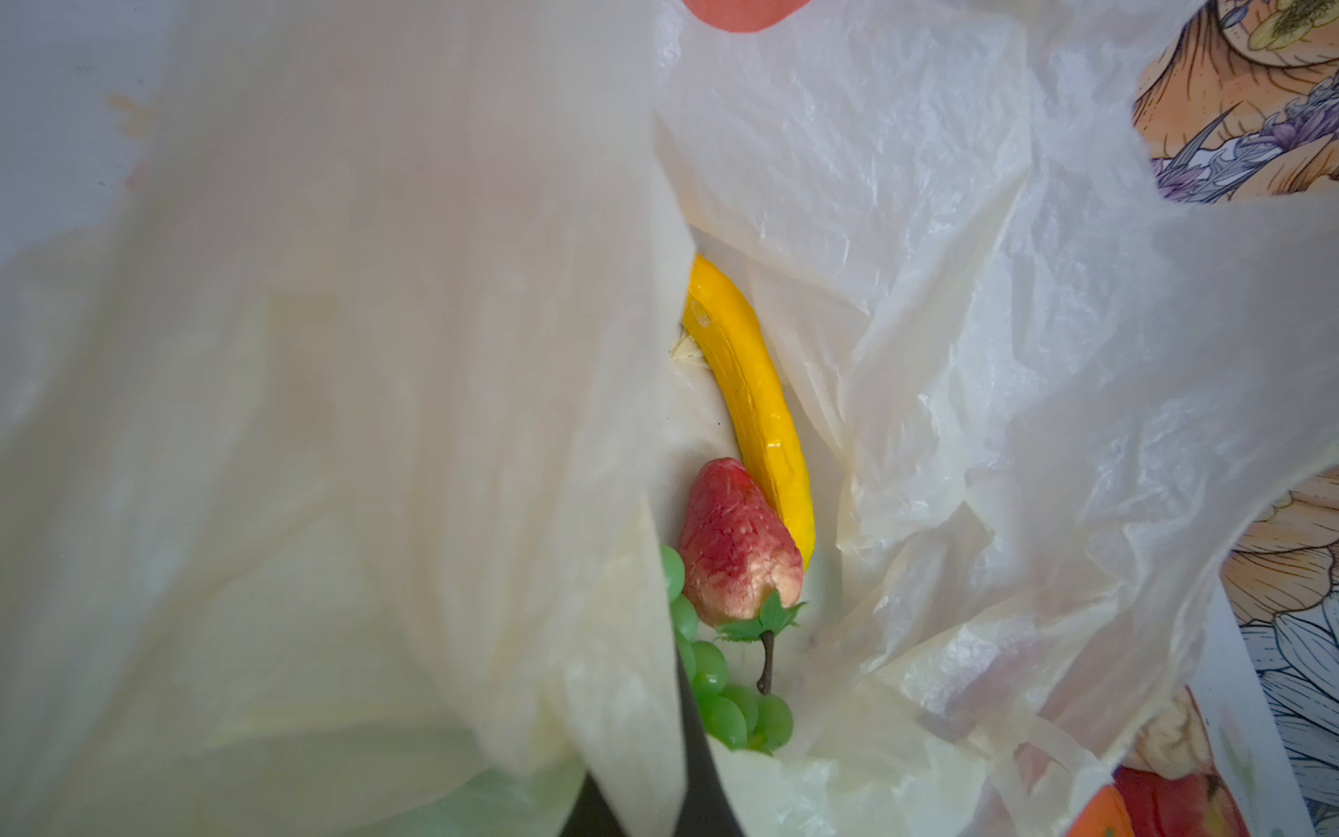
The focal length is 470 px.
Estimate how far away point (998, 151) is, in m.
0.157
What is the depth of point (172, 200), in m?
0.167
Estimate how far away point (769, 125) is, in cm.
14.9
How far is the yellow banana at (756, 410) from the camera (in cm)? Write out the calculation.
True span ≈ 2.8 cm
Opposite edges: (732, 421), (784, 399)
Apparent span = √((784 - 732)² + (421 - 399)²) = 56 px
Depth = focal length · true span / apparent span = 470 · 2.8 / 56 = 23.5 cm
